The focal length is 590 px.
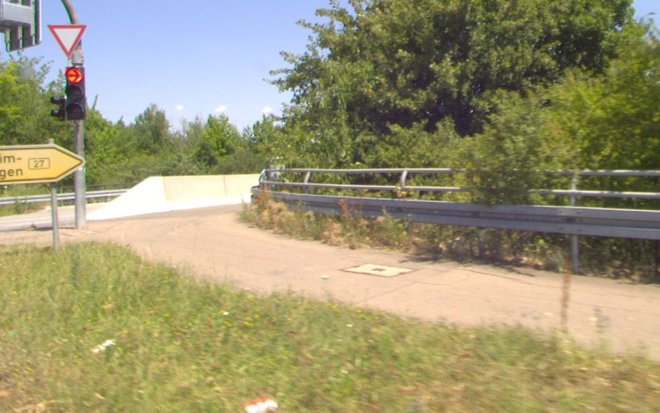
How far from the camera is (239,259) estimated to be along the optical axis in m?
8.17

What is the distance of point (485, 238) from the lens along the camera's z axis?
7.46 metres

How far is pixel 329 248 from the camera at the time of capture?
8.72m

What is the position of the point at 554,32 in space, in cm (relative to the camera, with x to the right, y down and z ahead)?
(484, -358, 1209)

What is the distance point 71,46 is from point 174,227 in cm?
486

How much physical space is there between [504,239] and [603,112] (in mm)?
2050

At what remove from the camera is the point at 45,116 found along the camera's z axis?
129 ft

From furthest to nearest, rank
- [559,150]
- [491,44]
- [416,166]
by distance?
[491,44]
[416,166]
[559,150]

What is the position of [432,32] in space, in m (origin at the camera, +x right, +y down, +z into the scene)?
(2.01, -3.28, 11.25)

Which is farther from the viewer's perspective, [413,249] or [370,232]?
[370,232]

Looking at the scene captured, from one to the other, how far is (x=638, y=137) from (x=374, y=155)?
524cm

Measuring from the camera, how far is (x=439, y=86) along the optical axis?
11310 mm

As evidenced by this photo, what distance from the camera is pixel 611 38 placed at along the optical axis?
42.4ft

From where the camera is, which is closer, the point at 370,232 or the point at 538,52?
the point at 370,232

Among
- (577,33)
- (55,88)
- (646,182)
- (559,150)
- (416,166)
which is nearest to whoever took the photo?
(559,150)

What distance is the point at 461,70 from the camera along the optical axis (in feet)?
36.0

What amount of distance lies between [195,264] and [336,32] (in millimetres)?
7755

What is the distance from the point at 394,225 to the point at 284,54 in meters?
7.81

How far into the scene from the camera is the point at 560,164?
6636 mm

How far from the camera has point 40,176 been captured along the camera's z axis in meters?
8.83

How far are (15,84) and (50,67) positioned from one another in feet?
23.4

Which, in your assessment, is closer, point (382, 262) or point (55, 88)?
point (382, 262)

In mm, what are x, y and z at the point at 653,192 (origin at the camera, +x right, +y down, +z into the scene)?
(3856, -143, 6696)
